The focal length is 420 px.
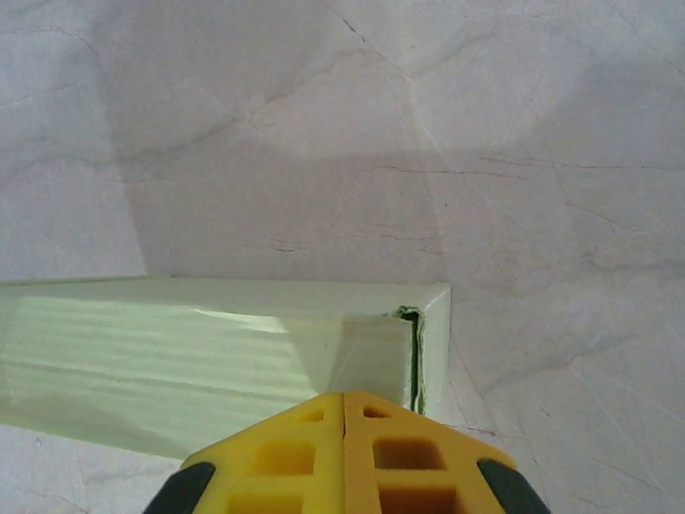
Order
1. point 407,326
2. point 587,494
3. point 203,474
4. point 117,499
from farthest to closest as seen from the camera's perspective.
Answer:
point 117,499, point 587,494, point 407,326, point 203,474

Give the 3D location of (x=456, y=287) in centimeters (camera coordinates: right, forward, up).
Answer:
(5.2, 18.5, -1.3)

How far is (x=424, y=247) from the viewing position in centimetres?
19.0

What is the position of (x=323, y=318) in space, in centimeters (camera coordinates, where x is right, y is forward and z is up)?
(-0.3, 9.7, -1.4)

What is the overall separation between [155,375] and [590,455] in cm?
16.6

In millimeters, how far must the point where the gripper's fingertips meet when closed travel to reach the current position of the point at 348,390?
6

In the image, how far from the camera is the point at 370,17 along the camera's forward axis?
202 mm

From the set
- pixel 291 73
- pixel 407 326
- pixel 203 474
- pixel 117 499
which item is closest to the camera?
pixel 203 474

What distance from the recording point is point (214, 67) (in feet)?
0.752

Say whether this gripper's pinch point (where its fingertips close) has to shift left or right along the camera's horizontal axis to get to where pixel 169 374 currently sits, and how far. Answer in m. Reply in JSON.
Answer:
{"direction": "left", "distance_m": 0.046}

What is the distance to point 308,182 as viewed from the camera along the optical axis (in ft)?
0.686

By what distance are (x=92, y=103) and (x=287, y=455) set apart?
266mm

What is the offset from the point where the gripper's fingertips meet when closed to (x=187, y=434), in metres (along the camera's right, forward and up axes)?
(-0.041, 0.016, -0.011)

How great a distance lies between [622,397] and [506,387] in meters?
0.043

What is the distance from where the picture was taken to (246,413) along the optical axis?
10.3 centimetres

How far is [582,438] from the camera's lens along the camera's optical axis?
168 mm

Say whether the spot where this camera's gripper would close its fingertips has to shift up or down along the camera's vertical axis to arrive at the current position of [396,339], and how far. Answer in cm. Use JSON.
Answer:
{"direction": "up", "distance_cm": 1.7}

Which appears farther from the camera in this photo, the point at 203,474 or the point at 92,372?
the point at 92,372

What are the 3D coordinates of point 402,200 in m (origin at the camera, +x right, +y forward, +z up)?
(0.030, 0.194, 0.027)

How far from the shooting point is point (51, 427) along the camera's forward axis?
0.124 metres

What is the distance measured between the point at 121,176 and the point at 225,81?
84 mm

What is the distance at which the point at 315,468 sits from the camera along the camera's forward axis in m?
0.062

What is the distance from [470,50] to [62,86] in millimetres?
247

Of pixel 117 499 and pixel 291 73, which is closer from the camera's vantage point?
pixel 291 73

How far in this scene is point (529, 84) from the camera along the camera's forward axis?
17.9cm

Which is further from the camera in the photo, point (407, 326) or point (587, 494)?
point (587, 494)

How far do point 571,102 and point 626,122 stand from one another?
2.2 centimetres
